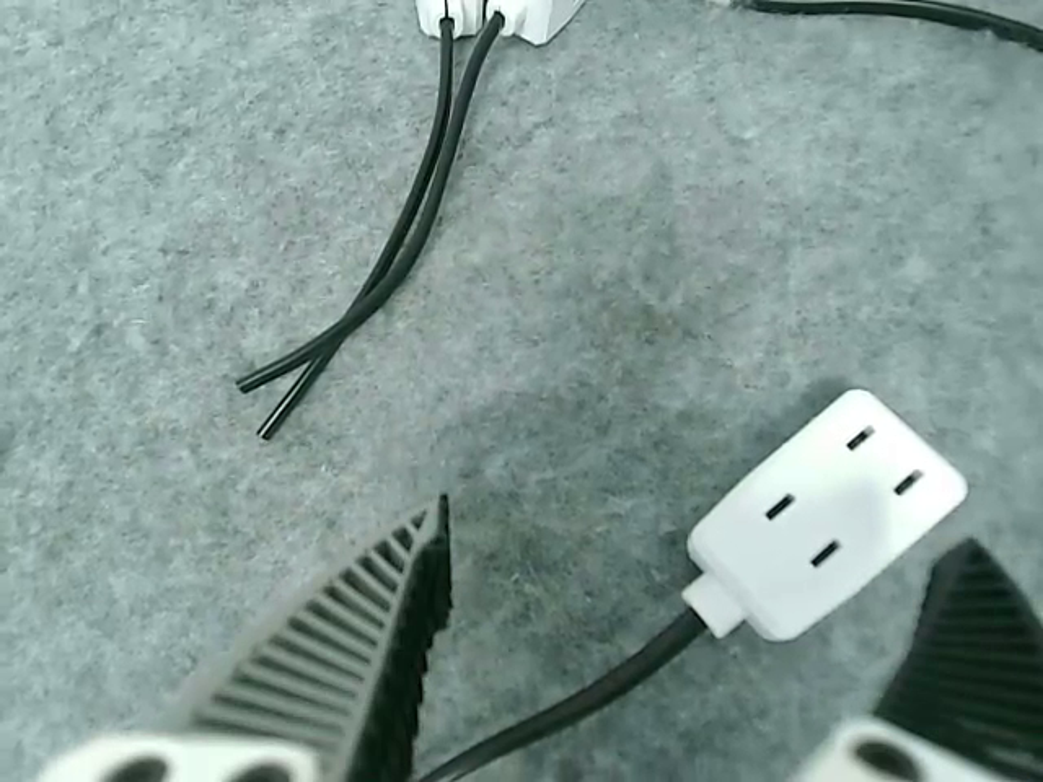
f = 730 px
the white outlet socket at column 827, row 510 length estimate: 50 mm
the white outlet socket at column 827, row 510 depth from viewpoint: 146 mm
